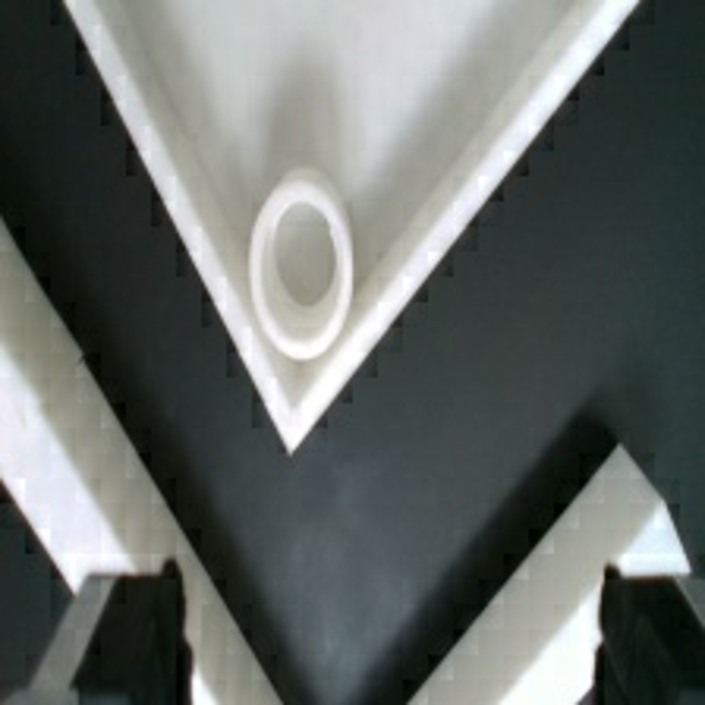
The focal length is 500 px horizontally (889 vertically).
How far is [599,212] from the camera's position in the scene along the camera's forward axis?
0.606ft

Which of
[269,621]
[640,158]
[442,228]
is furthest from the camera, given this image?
[269,621]

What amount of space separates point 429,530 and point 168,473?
0.343 ft

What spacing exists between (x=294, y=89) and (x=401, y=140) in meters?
0.04

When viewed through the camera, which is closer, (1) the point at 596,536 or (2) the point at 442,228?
(2) the point at 442,228

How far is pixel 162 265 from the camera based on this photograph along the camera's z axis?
0.18 meters

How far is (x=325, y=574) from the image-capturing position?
0.20 meters

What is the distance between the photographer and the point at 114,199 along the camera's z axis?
0.581 ft

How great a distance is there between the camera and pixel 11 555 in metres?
0.20

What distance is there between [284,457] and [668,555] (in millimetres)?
143

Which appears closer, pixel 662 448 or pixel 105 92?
pixel 105 92

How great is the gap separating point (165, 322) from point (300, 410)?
0.197ft

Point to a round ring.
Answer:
(300,259)

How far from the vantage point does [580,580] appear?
0.19 meters

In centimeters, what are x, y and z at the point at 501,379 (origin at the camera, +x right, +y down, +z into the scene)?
(5.6, 0.7, 19.3)

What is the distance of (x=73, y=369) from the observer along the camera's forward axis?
180mm

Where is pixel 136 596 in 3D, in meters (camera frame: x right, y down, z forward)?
(-0.034, 0.022, 0.077)

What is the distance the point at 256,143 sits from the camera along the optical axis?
171 millimetres
